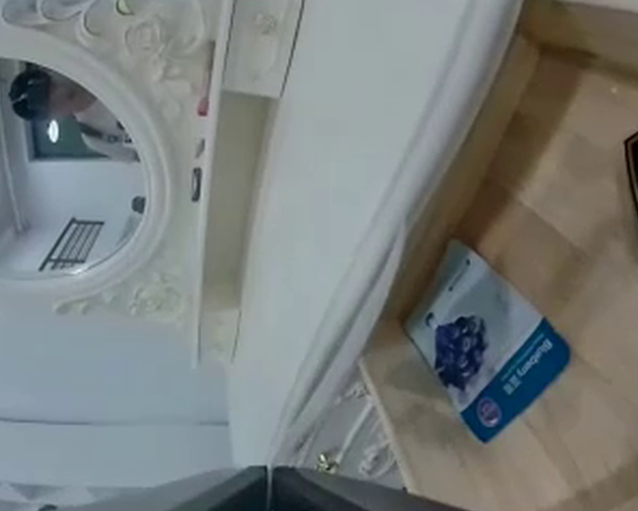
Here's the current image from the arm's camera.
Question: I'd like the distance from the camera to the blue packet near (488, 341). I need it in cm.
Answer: approx. 25.2 cm

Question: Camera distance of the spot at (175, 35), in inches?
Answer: approx. 16.2 in

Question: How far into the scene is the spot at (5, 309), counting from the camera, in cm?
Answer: approx. 54.8 cm

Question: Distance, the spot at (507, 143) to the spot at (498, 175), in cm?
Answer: approx. 2.7 cm

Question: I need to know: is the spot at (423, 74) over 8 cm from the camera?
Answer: yep

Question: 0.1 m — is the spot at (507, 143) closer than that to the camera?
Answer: nope

